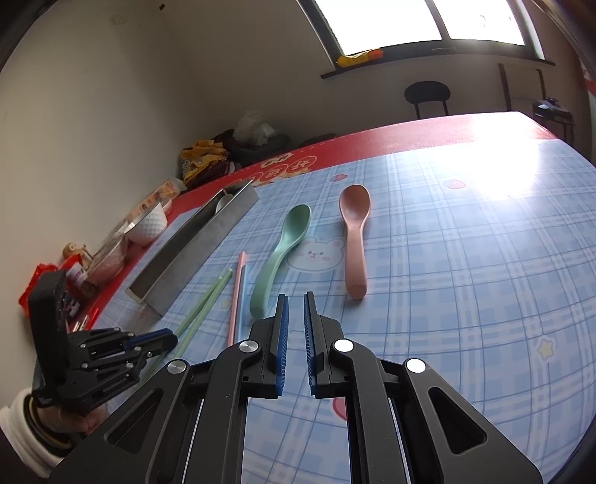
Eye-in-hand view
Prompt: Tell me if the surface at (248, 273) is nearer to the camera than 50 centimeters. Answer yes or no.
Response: Yes.

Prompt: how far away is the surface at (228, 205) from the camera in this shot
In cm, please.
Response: Approx. 35.2 centimeters.

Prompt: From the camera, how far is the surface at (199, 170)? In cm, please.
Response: Approx. 92.1 centimeters.

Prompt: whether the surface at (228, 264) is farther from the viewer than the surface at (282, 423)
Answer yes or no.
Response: Yes.

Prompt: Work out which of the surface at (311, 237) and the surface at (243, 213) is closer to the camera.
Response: The surface at (311, 237).

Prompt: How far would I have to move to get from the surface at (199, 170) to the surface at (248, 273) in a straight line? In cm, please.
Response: Approx. 84.3 centimeters.

